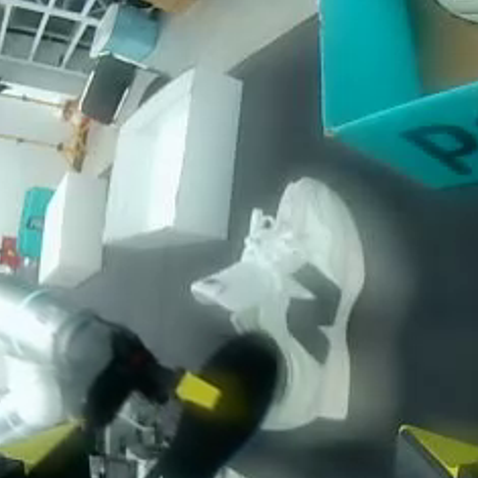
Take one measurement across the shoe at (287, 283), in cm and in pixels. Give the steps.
Physical size ≈ 23.8 cm
Edge pixels: (252, 216), (349, 401)
Size in the image = sqrt((349 - 252)^2 + (401 - 216)^2) = 209 px
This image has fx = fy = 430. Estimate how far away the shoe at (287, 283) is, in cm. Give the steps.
Depth = focal length * physical size / size in the image = 430 * 23.8 / 209 = 49.0 cm
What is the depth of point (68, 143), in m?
4.452
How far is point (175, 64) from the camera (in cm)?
297.1
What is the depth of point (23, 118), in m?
4.143
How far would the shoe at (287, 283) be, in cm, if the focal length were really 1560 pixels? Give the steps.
Depth = focal length * physical size / size in the image = 1560 * 23.8 / 209 = 177.6 cm
